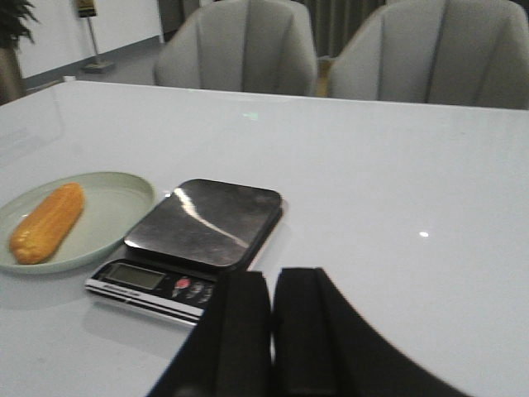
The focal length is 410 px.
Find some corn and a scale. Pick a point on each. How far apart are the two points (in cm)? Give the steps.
Corn: at (37, 236), depth ≈ 43.4 cm
Scale: at (207, 231), depth ≈ 42.6 cm
Gap in the image plane ≈ 18.0 cm
Depth gap = 43.4 − 42.6 = 0.8 cm
Distance = √(gap in the image plane² + depth gap²) = √(18.0² + 0.8²) = 18.0 cm
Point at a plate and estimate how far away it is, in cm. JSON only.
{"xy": [118, 198], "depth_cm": 54.9}
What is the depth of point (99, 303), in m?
0.400
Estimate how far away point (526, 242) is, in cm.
44.4
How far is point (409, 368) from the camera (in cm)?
7.3
